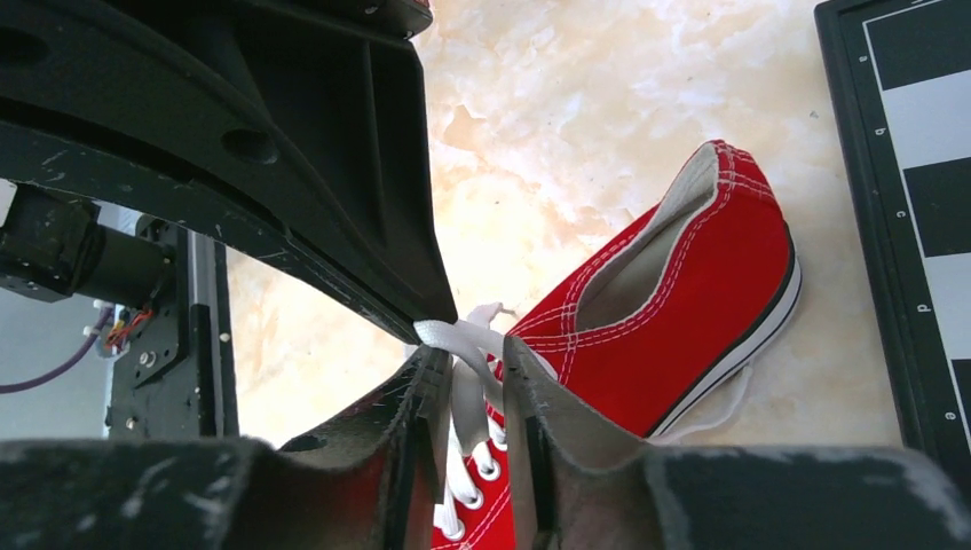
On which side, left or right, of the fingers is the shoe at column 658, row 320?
Right.
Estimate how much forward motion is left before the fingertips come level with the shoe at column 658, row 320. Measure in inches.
0.8 in.
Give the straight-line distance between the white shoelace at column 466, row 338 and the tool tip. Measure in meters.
0.012 m.
